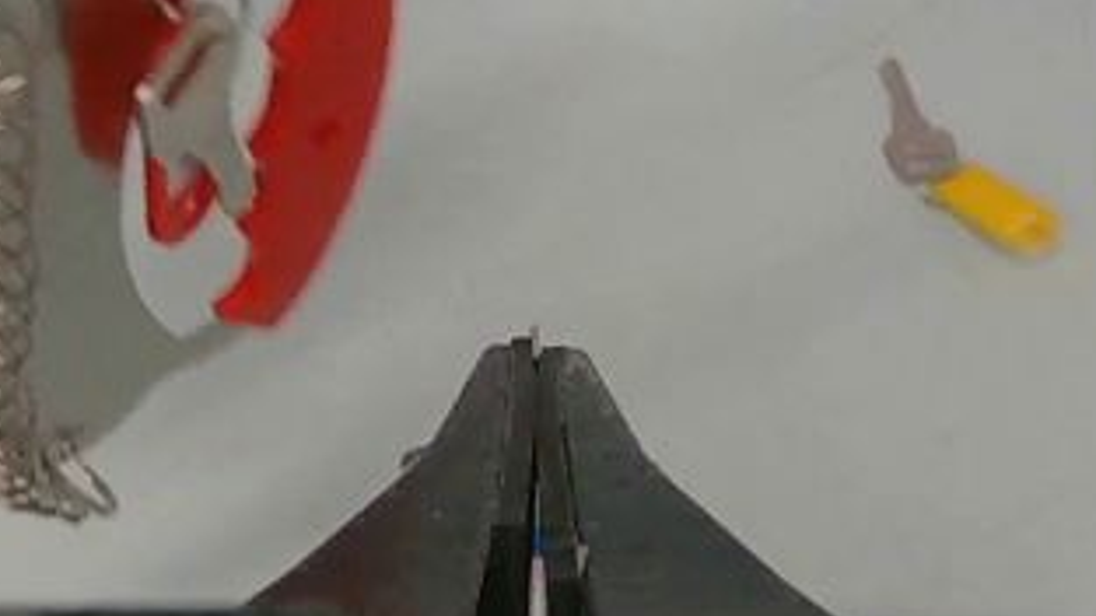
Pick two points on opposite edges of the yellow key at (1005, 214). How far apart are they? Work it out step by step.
Actual size ≈ 4.3 cm
Endpoints: (946, 175), (1051, 245)
Apparent size = √((1051 − 946)² + (245 − 175)²) = 126 px
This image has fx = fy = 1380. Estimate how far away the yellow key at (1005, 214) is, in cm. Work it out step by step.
Distance = focal length × actual size ÷ apparent size = 1380 × 4.3 ÷ 126 = 47.1 cm
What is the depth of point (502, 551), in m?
0.091
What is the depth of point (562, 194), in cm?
46.0
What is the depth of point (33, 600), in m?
0.378
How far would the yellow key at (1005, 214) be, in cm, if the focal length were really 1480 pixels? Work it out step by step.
Distance = focal length × actual size ÷ apparent size = 1480 × 4.3 ÷ 126 = 50.5 cm
